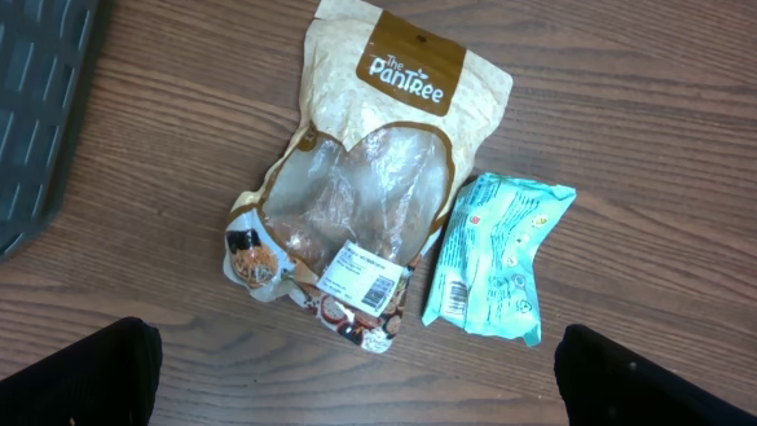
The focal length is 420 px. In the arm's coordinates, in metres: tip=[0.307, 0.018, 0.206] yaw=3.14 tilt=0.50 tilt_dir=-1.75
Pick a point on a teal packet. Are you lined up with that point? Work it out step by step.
Teal packet: pixel (510, 210)
Spot straight below the gripper: (326, 255)
Error right in the picture ≈ 0.124 m
Error up in the picture ≈ 0.029 m
Picture right, in the arm's axes = (cos(yaw), sin(yaw)) = (cos(3.14), sin(3.14)) = (-1.000, 0.002)
Picture up, in the arm's axes = (-sin(yaw), cos(yaw)) = (-0.002, -1.000)
Move = error right * picture right + error up * picture up = 0.124 * (-1.000, 0.002) + 0.029 * (-0.002, -1.000) = (-0.124, -0.029) m
Target = tip + move = (0.307, 0.018) + (-0.124, -0.029) = (0.183, -0.011) m
Distance to move = sqrt((-0.124)^2 + (-0.029)^2) = 0.127 m
Lined up (within 0.02 m)? 0.127 >= 0.02, so no
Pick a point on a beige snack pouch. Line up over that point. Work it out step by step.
Beige snack pouch: pixel (331, 233)
Spot straight below the gripper: (326, 255)
Error right in the picture ≈ 0.003 m
Error up in the picture ≈ 0.014 m
Picture right, in the arm's axes = (cos(yaw), sin(yaw)) = (cos(3.14), sin(3.14)) = (-1.000, 0.002)
Picture up, in the arm's axes = (-sin(yaw), cos(yaw)) = (-0.002, -1.000)
Move = error right * picture right + error up * picture up = 0.003 * (-1.000, 0.002) + 0.014 * (-0.002, -1.000) = (-0.003, -0.014) m
Target = tip + move = (0.307, 0.018) + (-0.003, -0.014) = (0.304, 0.004) m
Distance to move = sqrt((-0.003)^2 + (-0.014)^2) = 0.014 m
Already lined up (within 0.02 m)? 0.014 < 0.02, so yes
